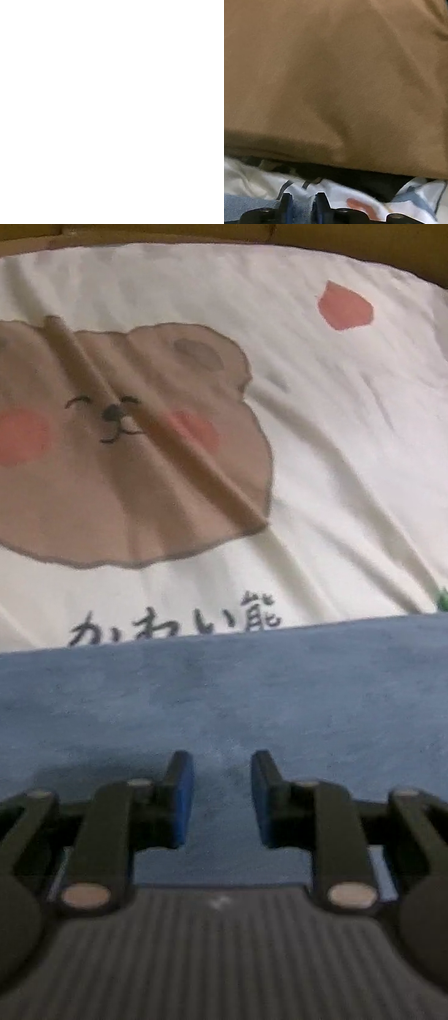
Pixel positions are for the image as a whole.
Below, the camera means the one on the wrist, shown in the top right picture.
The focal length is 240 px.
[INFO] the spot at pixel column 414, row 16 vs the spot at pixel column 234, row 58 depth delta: 2.2 inches
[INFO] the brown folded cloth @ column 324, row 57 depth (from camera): 7.2 inches
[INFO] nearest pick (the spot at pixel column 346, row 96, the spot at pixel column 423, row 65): the spot at pixel column 346, row 96
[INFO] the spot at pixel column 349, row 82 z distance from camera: 7.1 inches
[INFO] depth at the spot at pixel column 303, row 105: 6.6 inches
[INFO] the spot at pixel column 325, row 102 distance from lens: 6.8 inches
